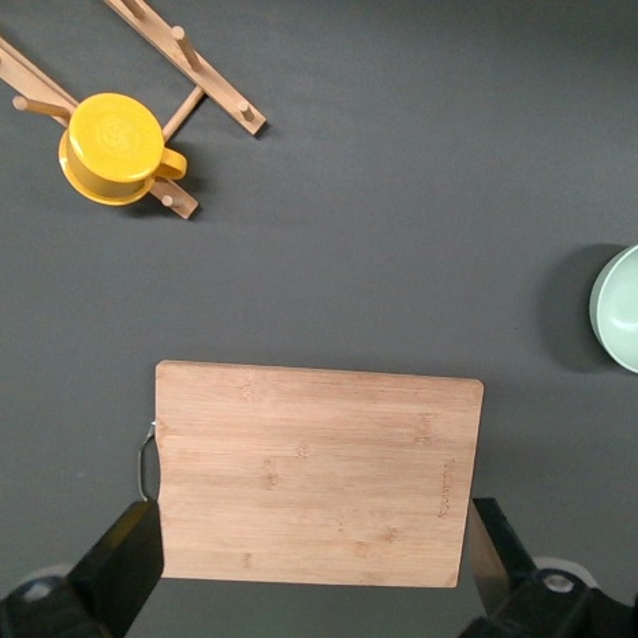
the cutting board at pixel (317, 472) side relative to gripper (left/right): left
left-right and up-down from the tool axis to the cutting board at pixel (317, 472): left 25 mm, then down 115 mm
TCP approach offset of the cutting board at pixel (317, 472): 377 mm
